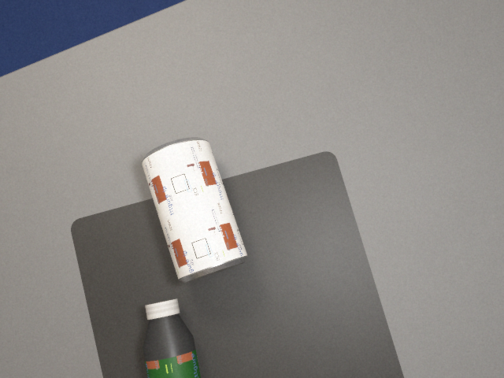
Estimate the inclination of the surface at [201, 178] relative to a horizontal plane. Approx. 32 degrees
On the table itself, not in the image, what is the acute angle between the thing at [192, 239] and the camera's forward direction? Approx. 14 degrees
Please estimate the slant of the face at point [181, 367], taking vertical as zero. Approx. 60 degrees
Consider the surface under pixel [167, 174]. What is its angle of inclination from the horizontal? Approx. 19 degrees
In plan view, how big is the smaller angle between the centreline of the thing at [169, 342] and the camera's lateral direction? Approx. 78 degrees
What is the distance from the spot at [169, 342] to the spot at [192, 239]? Approx. 9.3 centimeters
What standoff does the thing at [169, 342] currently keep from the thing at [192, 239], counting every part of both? Approx. 1.7 centimeters
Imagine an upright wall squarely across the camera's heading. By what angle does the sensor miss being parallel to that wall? Approx. 81 degrees
